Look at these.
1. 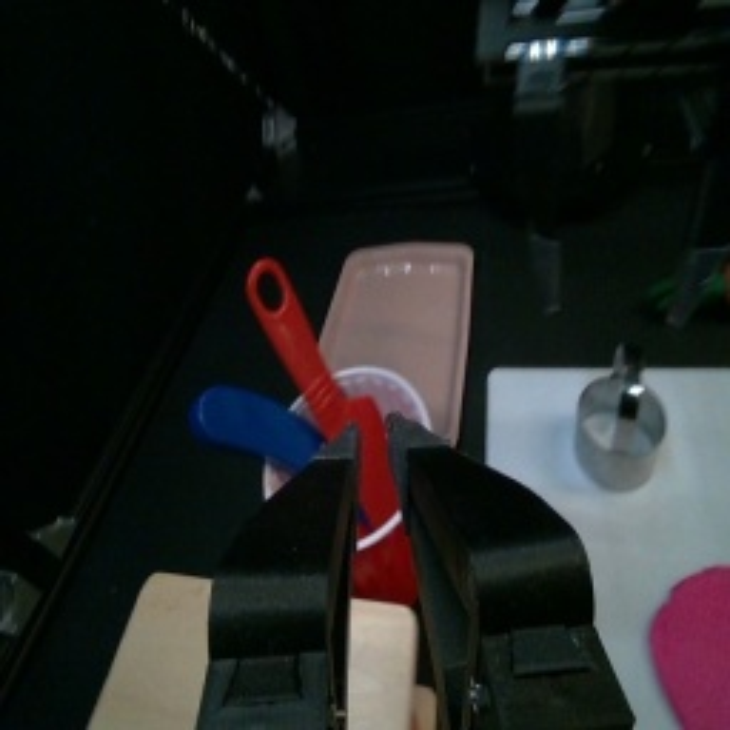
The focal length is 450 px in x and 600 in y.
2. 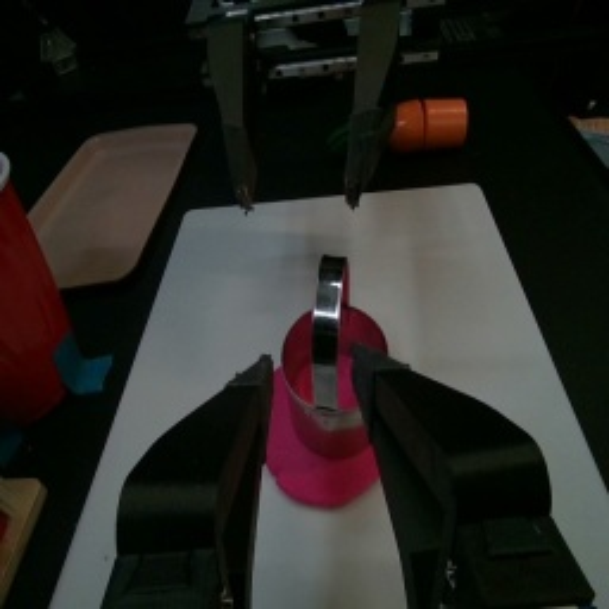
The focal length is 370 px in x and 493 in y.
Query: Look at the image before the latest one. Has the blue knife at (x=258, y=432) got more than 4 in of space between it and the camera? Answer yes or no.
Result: Yes
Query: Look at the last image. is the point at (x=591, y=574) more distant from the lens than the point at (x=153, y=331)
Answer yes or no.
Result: No
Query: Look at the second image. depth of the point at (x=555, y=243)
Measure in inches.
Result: It's roughly 10.3 in from the lens.
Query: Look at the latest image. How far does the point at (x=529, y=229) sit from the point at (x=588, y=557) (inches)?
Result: 6.9 in
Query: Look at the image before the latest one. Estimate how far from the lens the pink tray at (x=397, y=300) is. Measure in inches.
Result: 18.0 in or so.
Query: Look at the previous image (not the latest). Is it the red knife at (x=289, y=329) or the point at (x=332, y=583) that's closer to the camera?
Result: The point at (x=332, y=583) is closer.
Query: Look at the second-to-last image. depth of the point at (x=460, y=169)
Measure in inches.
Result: I'd say 21.6 in.
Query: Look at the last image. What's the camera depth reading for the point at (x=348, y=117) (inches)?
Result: 16.0 in, roughly.
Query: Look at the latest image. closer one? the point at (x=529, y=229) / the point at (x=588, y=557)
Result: The point at (x=588, y=557) is in front.
